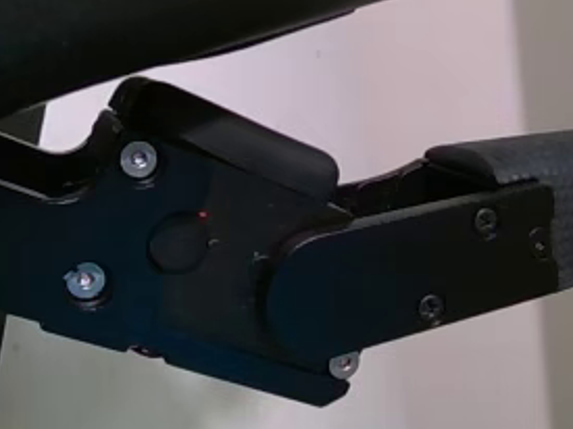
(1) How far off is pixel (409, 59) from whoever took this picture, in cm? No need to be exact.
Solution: 52 centimeters
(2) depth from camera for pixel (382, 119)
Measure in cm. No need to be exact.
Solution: 53 centimeters
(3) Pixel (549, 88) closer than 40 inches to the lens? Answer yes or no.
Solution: yes
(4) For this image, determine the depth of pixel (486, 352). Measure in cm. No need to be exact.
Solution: 56 centimeters
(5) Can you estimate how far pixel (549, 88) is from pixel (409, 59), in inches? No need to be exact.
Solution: 4 inches
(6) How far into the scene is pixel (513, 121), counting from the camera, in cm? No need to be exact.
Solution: 51 centimeters
